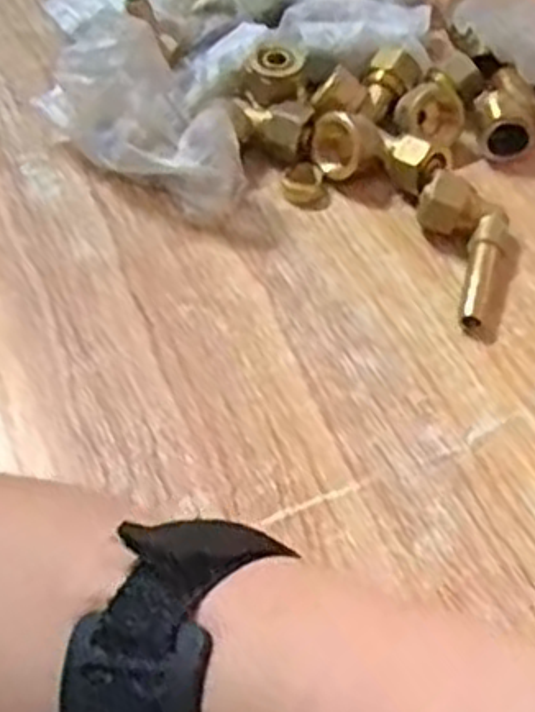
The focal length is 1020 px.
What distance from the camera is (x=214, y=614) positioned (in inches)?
8.57

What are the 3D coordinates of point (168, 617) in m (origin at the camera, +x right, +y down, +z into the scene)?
(-0.020, 0.053, 0.218)

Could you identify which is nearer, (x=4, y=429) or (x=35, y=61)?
(x=4, y=429)

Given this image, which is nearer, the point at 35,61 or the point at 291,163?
the point at 291,163

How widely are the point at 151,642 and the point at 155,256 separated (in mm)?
209

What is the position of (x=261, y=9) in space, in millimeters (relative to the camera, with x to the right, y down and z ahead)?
(-3, -168, 483)

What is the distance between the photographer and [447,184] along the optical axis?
1.280 ft

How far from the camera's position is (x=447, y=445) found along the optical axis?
34.5cm

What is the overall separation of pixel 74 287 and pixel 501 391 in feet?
0.536

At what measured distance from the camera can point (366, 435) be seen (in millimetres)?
349

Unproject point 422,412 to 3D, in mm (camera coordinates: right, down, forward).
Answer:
(54, 20, 354)

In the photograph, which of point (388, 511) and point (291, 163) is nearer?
point (388, 511)

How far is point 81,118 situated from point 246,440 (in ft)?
0.516

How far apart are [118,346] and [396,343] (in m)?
0.100

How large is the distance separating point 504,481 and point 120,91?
0.693 feet

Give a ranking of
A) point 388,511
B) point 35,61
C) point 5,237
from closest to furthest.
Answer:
point 388,511, point 5,237, point 35,61

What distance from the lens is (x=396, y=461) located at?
1.123 ft

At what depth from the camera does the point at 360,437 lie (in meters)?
0.349

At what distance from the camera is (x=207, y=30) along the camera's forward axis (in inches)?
18.25

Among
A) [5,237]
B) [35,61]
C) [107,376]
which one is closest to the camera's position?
[107,376]

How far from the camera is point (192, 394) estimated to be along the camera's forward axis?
14.10 inches

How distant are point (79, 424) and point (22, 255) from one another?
87 mm

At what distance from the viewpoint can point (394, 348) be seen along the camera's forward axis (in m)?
0.372
